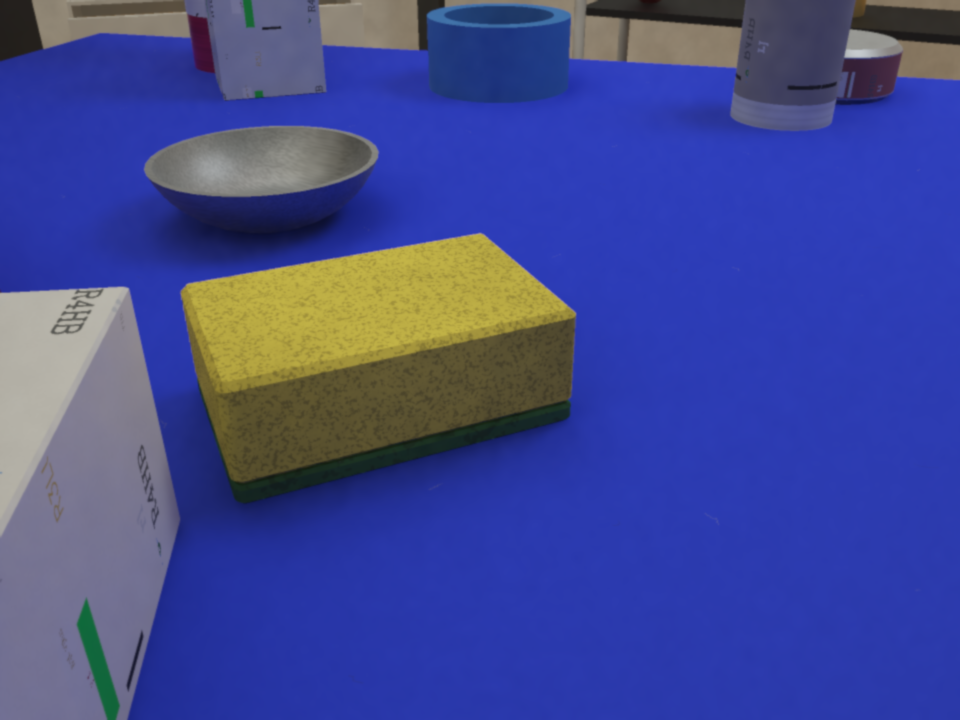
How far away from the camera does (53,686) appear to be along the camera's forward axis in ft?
0.467

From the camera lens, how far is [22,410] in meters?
0.154

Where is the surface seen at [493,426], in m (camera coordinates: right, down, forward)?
(0.004, 0.019, 0.259)

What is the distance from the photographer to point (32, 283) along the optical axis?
356 mm

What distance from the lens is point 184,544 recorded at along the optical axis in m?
0.223

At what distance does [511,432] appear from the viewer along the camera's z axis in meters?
0.263

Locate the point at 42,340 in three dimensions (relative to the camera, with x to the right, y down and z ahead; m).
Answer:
(-0.086, -0.004, 0.175)

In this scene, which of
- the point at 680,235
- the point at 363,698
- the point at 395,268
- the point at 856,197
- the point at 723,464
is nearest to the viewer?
the point at 363,698

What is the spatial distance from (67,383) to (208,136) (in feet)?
0.997

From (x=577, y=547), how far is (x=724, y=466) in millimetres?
55

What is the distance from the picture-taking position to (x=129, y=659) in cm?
18.2

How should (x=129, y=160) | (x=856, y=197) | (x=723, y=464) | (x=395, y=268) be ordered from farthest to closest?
(x=129, y=160) > (x=856, y=197) > (x=395, y=268) > (x=723, y=464)

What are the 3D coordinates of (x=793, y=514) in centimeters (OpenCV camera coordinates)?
(8.2, 4.0, 23.3)

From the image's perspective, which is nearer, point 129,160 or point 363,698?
point 363,698

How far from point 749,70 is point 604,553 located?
409 millimetres

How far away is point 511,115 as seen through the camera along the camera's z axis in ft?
1.873

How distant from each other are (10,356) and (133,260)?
0.217 meters

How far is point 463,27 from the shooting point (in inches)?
22.81

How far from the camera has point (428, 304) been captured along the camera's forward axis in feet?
0.838

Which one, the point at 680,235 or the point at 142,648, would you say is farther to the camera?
the point at 680,235

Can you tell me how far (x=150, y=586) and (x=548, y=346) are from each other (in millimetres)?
120

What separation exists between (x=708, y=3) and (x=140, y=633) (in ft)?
4.659

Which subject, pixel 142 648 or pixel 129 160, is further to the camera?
pixel 129 160
